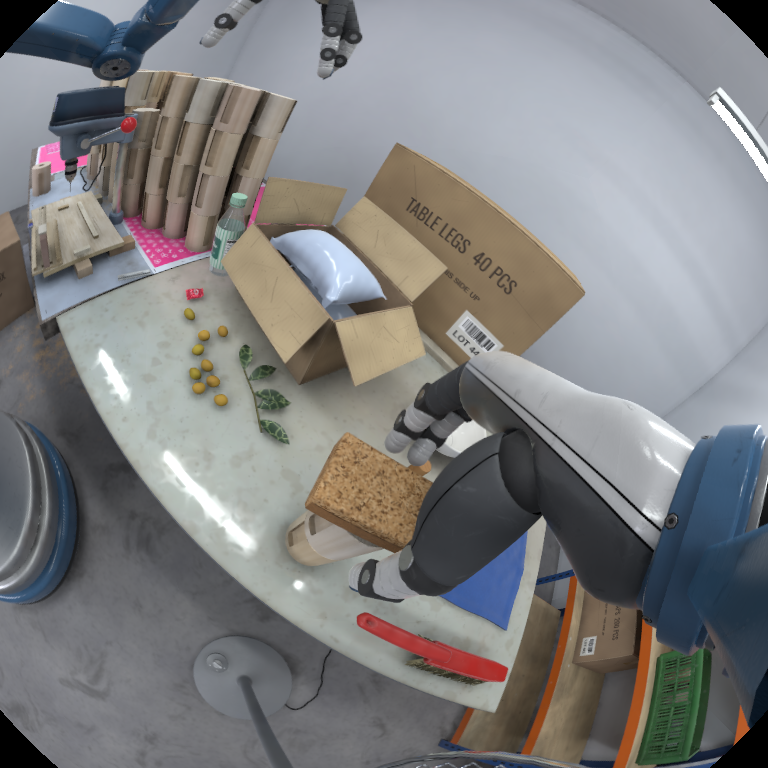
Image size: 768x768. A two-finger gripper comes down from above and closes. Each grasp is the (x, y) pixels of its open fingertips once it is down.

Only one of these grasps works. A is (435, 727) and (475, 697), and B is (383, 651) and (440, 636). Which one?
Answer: B

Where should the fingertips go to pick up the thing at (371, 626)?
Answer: [[425, 672], [440, 636]]

